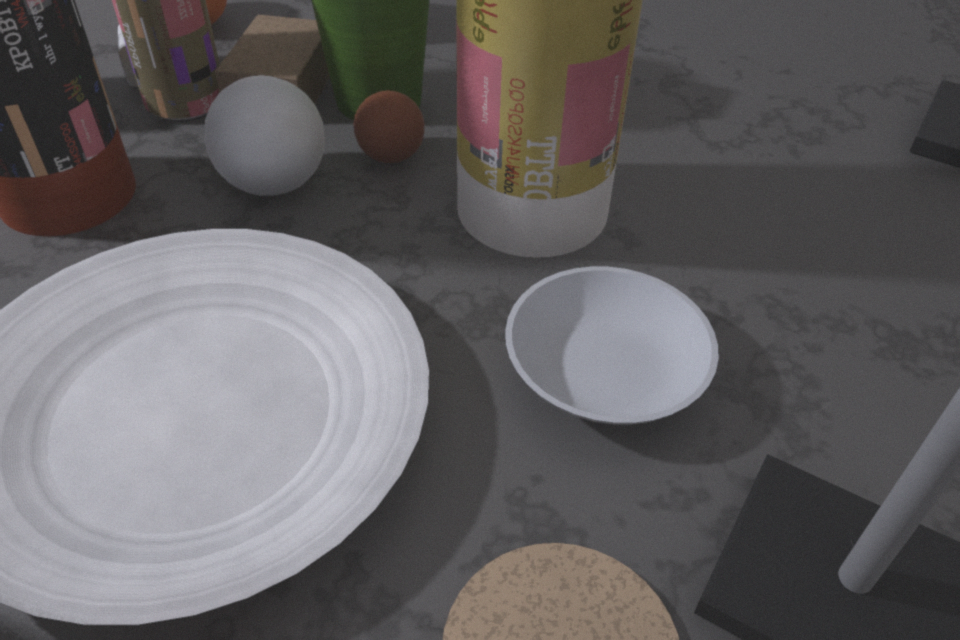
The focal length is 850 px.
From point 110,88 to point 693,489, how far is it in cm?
46.7

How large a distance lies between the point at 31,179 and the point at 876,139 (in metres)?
0.51

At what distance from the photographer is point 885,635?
303mm

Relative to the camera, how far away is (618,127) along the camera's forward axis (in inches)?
17.01

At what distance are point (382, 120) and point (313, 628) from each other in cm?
29.0

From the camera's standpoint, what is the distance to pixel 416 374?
37.7cm

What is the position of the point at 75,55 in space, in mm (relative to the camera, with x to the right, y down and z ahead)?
(-203, -133, 424)

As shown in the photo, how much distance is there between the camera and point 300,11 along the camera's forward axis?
0.66 metres

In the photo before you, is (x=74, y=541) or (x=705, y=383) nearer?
(x=74, y=541)

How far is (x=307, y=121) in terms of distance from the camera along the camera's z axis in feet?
1.52

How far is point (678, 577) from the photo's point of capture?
33.4cm

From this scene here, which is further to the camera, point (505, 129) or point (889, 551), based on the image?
point (505, 129)

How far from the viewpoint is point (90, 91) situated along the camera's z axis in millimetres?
440

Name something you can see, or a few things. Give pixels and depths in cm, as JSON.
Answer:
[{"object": "plate", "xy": [196, 422], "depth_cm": 37.8}]

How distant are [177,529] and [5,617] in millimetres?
67

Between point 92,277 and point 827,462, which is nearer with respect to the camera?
point 827,462

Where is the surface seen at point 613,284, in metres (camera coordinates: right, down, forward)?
(0.068, -0.018, 0.428)

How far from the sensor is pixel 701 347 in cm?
39.8
